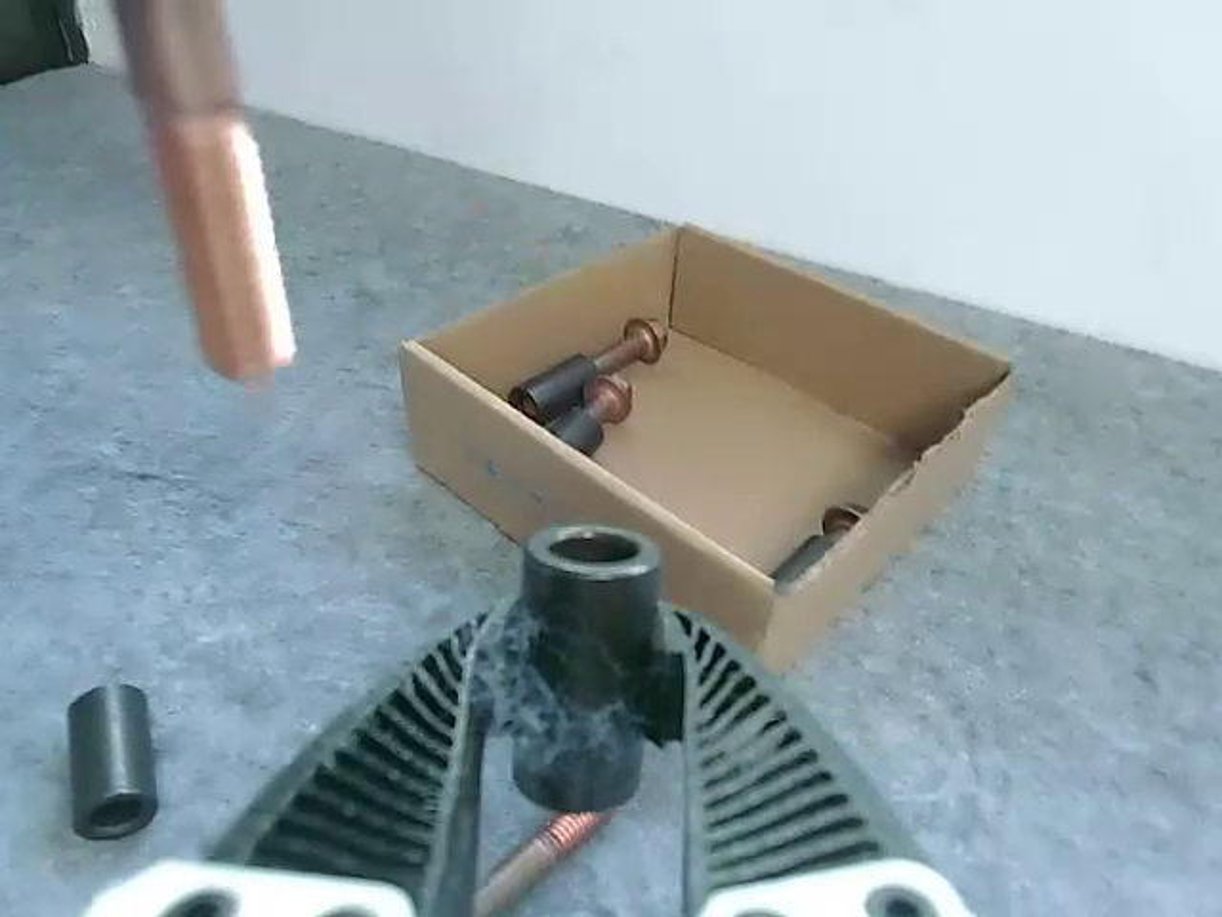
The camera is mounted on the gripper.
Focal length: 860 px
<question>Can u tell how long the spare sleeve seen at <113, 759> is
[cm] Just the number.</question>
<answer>3.7</answer>
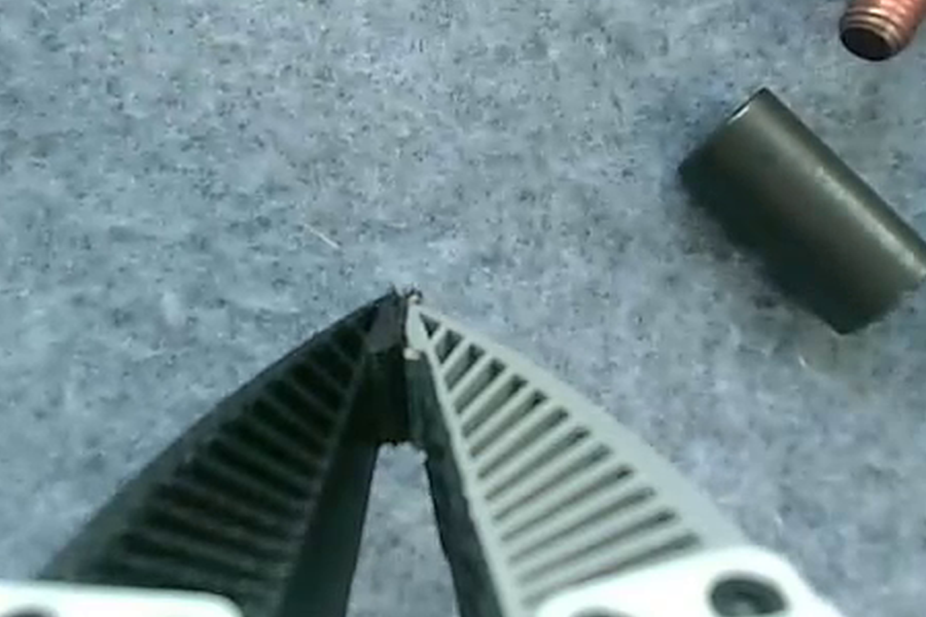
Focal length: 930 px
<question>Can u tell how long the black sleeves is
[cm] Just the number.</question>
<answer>3.3</answer>
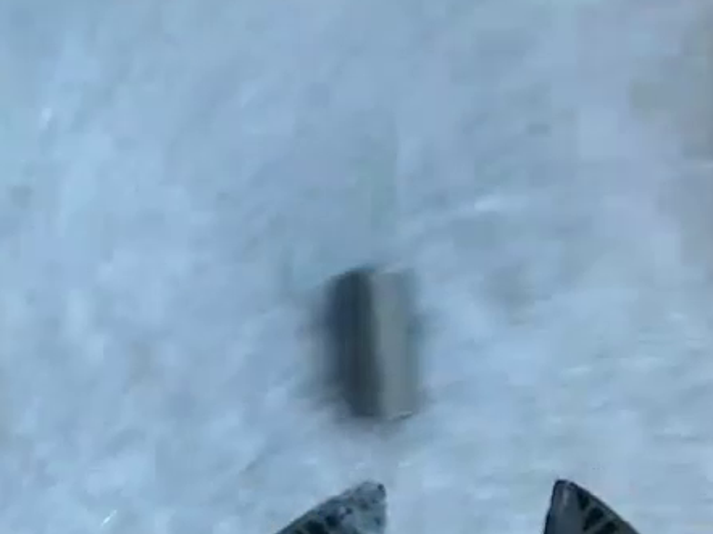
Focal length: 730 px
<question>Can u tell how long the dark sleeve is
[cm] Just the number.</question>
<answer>3.5</answer>
